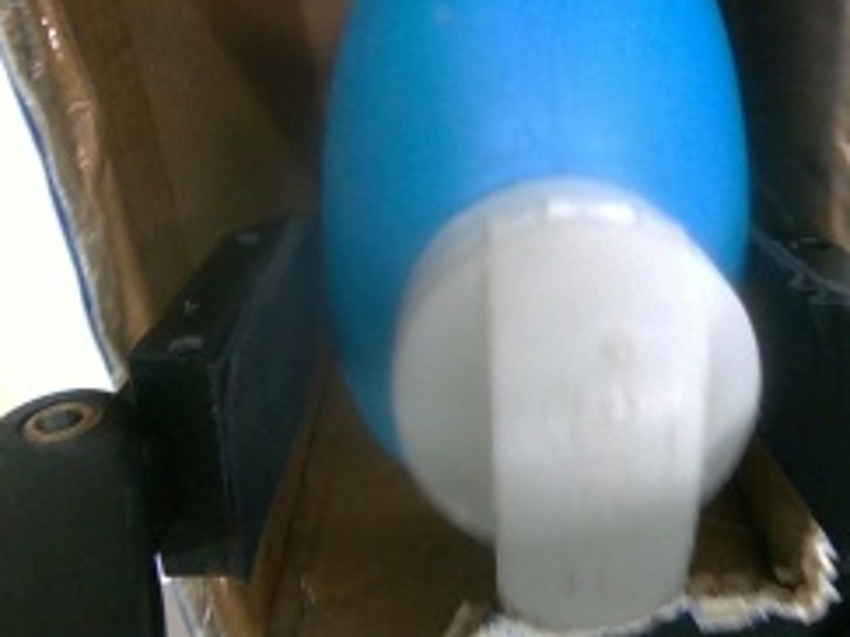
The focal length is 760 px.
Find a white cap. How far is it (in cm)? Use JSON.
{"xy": [575, 358], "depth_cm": 6.1}
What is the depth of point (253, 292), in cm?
8.1
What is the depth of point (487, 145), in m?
0.070
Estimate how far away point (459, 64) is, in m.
0.072
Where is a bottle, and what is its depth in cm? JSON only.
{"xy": [533, 176], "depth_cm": 7.0}
